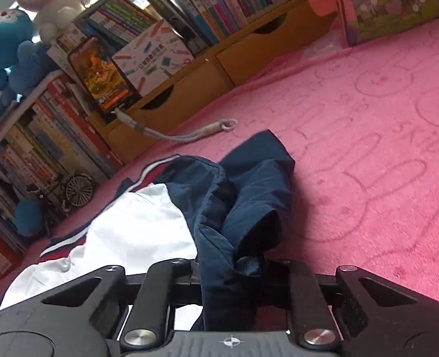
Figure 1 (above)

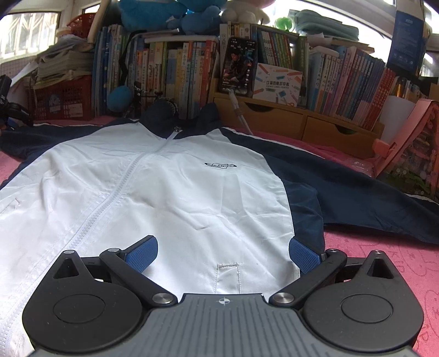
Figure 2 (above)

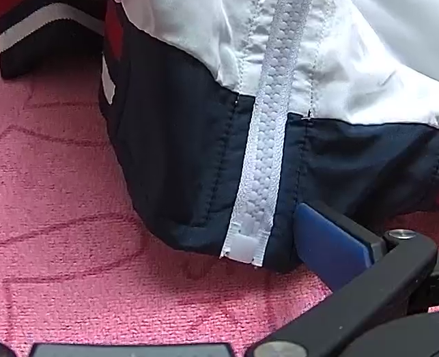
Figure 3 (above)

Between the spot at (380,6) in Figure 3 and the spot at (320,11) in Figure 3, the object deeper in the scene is the spot at (380,6) in Figure 3.
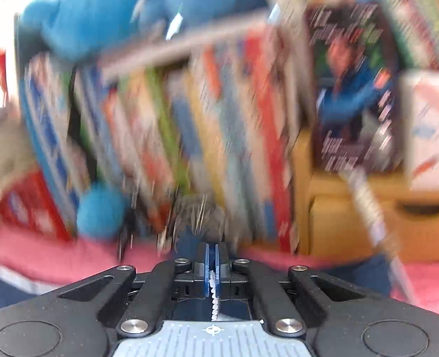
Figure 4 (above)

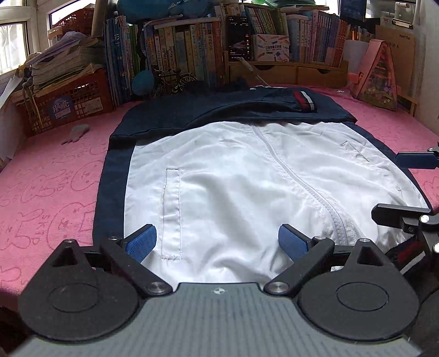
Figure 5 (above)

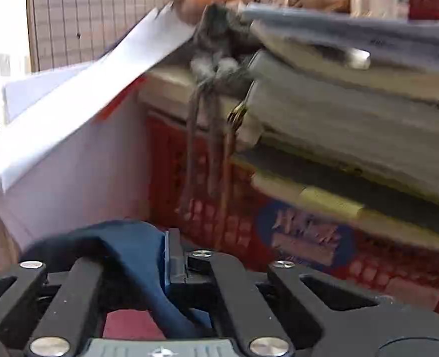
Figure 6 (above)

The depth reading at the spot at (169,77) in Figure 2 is 49.8 centimetres.
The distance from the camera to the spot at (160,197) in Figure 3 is 14.8 centimetres.
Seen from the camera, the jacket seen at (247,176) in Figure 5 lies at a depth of 19.6 centimetres.
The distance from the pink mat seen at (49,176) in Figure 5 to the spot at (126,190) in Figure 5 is 20.9 centimetres.
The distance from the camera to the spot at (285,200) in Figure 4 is 23.7 centimetres.
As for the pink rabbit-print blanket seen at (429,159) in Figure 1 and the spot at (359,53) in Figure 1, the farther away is the spot at (359,53) in Figure 1.
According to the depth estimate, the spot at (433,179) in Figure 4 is 16.5 centimetres from the camera.
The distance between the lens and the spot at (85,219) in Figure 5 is 19.8 centimetres.
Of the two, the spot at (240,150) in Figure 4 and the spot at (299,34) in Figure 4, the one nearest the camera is the spot at (299,34) in Figure 4.
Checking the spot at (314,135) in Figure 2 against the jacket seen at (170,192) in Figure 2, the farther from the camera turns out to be the spot at (314,135) in Figure 2.
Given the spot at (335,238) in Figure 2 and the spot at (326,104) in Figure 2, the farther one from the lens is the spot at (326,104) in Figure 2.
